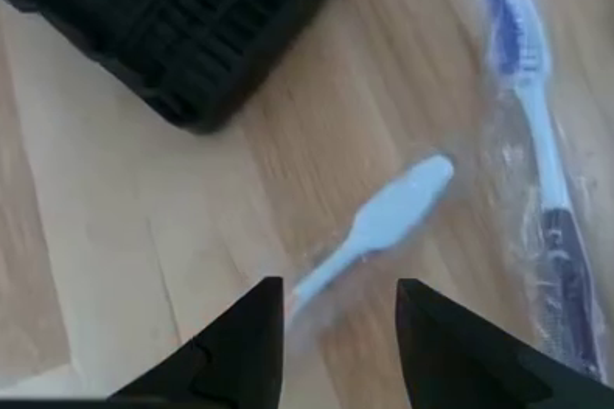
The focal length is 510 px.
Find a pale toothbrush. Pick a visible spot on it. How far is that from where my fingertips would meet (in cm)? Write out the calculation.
Where the fingertips would meet: pixel (341, 296), depth ≈ 10.9 cm
Pale toothbrush: pixel (373, 223), depth ≈ 13.8 cm
Forward = object depth − fingertip depth = 13.8 − 10.9 = 2.9 cm
Right of the fingertips ≈ 1.2 cm
Down from the fingertips ≈ -1.5 cm
Straight-line distance = √(forward² + right² + down²) = √(2.9² + 1.2² + (-1.5)²) = 3.5 cm
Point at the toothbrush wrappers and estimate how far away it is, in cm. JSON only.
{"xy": [541, 164], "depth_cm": 13.6}
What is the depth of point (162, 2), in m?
0.17
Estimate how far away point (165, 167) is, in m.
0.18
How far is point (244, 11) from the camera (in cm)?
16.5
